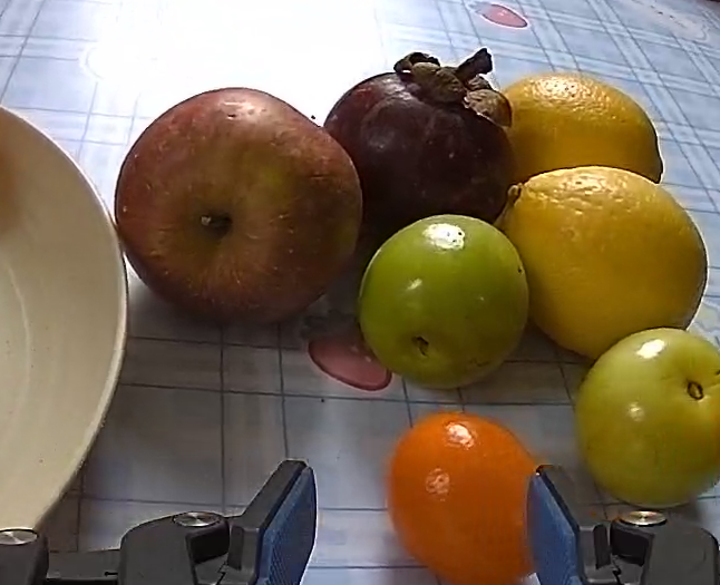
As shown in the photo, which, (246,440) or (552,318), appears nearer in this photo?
(246,440)

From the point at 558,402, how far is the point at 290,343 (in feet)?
0.265

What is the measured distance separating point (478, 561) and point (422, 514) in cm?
1.6

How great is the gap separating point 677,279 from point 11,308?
0.609ft

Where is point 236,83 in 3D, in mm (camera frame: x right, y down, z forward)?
(-49, -82, 318)

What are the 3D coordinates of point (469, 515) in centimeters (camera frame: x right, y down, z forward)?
(2.3, 4.8, 17.5)

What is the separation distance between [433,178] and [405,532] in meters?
0.102

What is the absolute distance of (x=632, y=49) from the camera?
42.9cm

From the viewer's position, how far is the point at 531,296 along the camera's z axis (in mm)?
236

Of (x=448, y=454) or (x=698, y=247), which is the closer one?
(x=448, y=454)

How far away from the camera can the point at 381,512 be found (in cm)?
20.4

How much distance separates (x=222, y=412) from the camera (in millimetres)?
214

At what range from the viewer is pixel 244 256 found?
20.4cm

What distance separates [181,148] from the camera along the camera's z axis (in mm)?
199

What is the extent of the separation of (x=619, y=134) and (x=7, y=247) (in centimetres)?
19.3

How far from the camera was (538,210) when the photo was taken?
0.231 m

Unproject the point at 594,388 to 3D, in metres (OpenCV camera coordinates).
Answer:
(0.060, 0.025, 0.208)

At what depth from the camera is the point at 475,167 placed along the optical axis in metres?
0.238

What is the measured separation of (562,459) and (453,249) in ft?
0.225

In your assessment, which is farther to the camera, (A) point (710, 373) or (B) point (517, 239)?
(B) point (517, 239)

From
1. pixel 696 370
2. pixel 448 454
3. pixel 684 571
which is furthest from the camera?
pixel 696 370

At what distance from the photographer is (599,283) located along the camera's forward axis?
0.734 feet

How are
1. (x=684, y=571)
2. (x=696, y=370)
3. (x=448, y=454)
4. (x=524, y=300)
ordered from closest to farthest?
(x=684, y=571) → (x=448, y=454) → (x=696, y=370) → (x=524, y=300)
